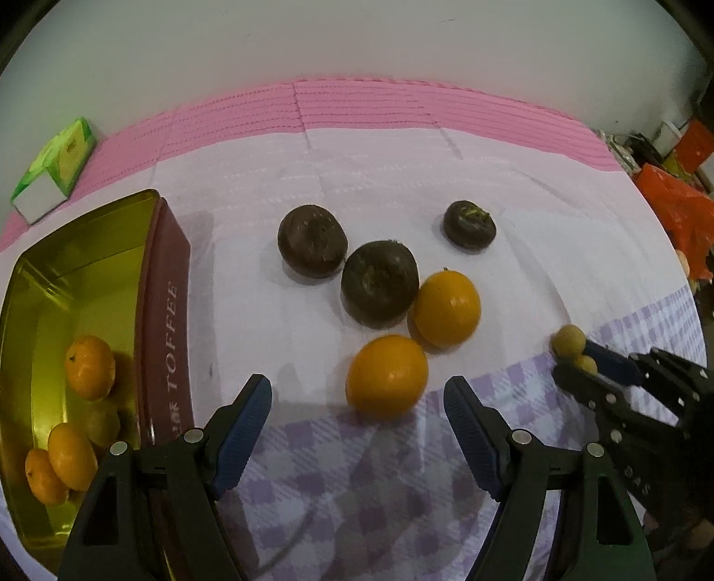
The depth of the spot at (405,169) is 221 mm.
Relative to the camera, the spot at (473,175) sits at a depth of 230 mm.
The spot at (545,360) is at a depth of 152 mm.
